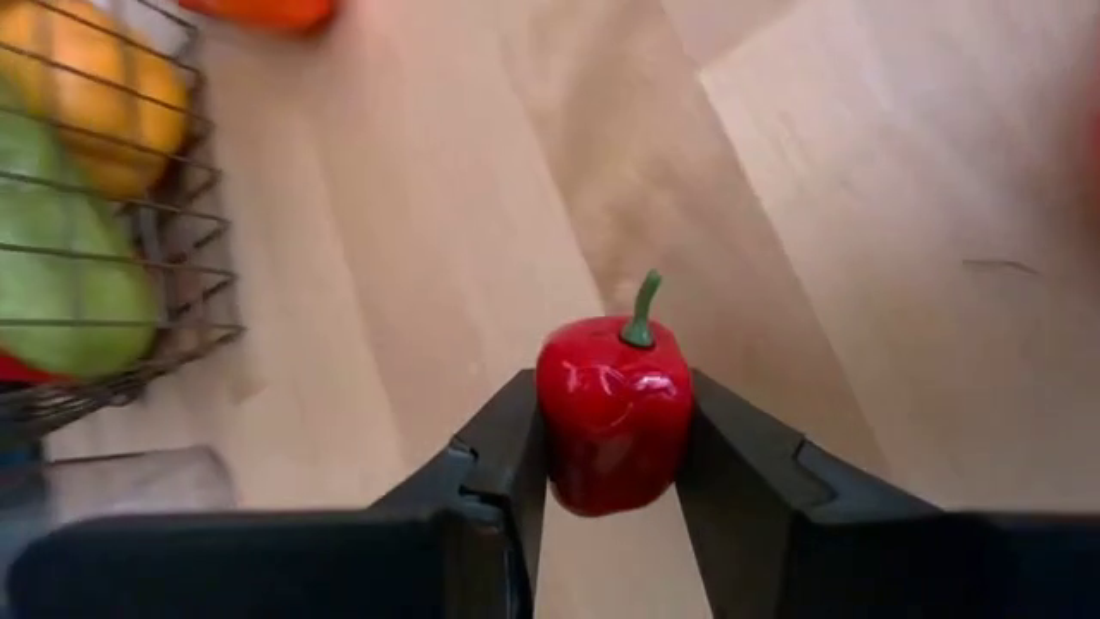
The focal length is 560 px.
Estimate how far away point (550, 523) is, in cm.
16.0
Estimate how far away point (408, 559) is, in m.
0.034
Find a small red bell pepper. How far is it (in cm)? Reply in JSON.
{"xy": [617, 413], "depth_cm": 8.6}
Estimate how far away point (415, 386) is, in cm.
19.1
